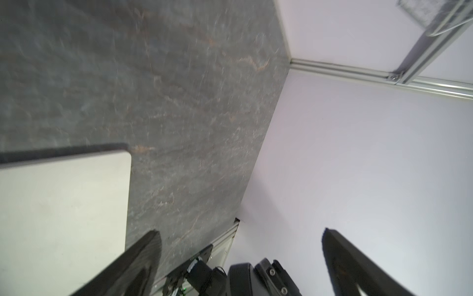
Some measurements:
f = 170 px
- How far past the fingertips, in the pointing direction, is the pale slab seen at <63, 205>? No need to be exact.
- Approximately 3 inches.
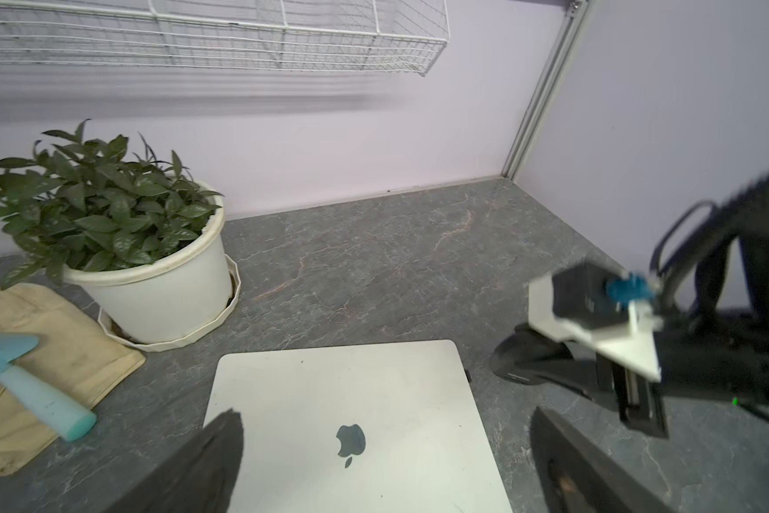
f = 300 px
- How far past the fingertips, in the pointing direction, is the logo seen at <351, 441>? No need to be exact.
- Approximately 6 inches.
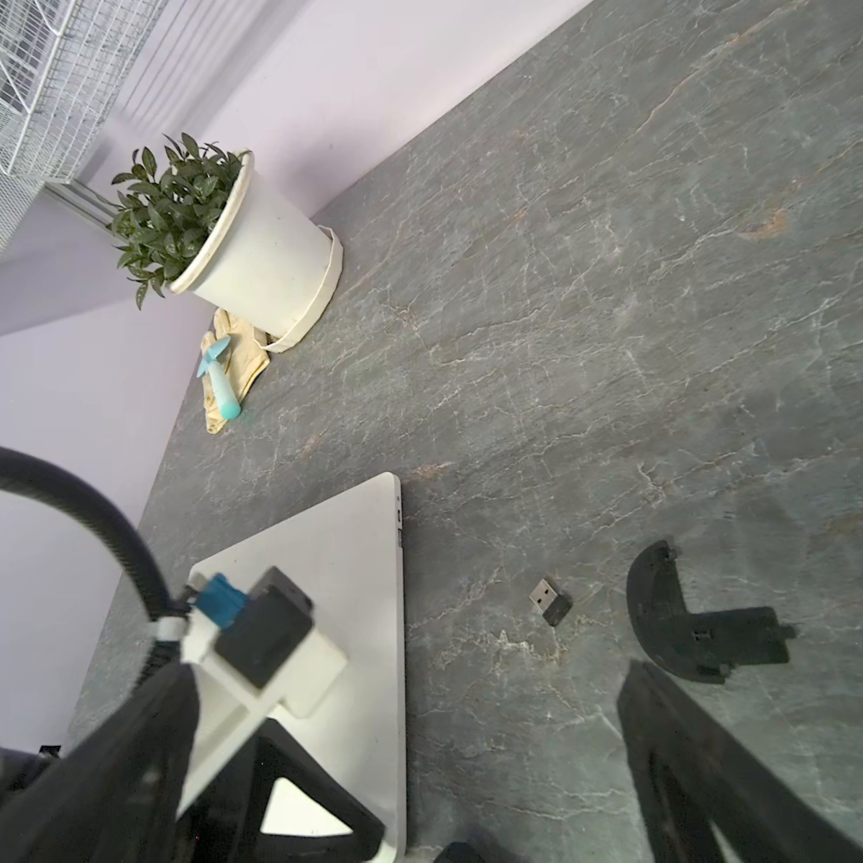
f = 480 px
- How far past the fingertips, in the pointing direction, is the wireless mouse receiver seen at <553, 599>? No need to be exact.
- Approximately 5 inches.
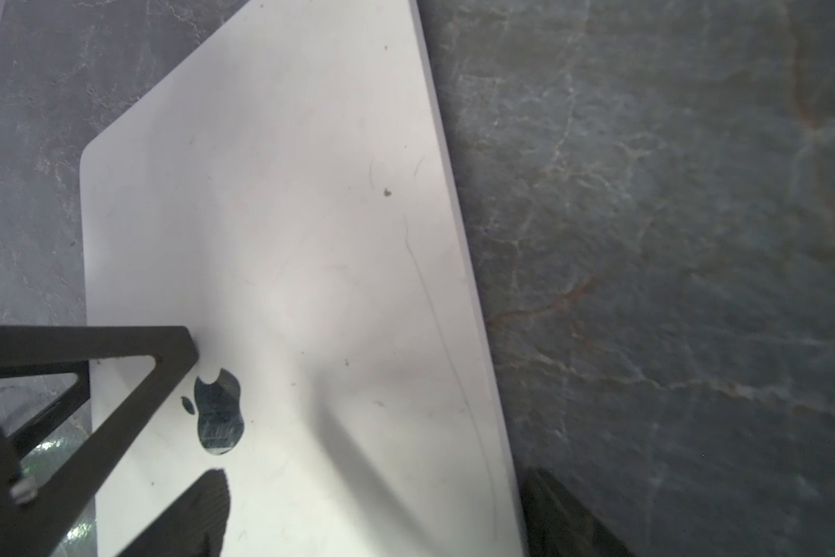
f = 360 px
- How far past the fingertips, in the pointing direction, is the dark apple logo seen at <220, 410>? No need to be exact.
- Approximately 2 inches.
